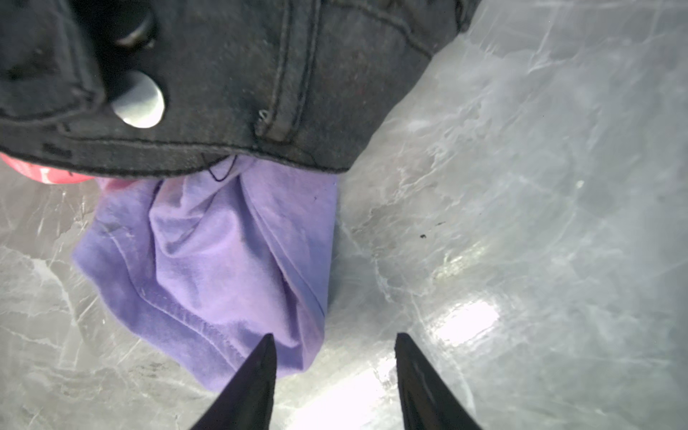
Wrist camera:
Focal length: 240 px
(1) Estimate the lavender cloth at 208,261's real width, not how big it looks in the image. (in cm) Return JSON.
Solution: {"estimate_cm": 11.0}
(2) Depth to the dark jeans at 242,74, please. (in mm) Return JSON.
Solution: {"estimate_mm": 77}
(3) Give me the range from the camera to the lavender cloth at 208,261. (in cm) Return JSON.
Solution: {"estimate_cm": 11.8}
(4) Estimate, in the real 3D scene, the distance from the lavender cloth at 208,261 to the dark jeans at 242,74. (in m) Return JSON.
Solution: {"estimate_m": 0.082}
